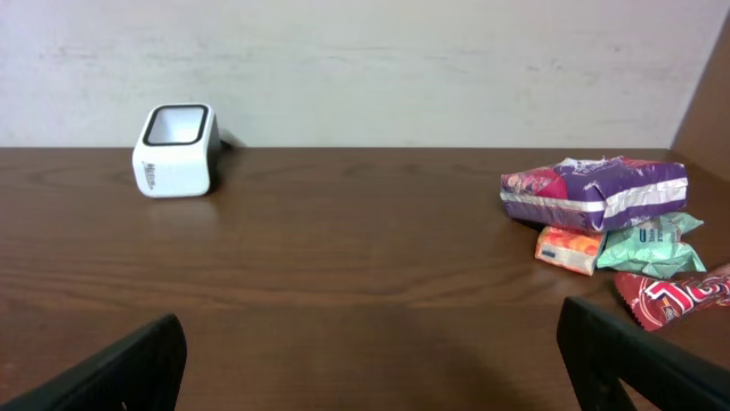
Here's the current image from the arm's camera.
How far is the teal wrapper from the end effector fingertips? ~0.365 m
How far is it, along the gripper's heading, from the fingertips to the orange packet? ~0.236 m
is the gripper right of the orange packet no
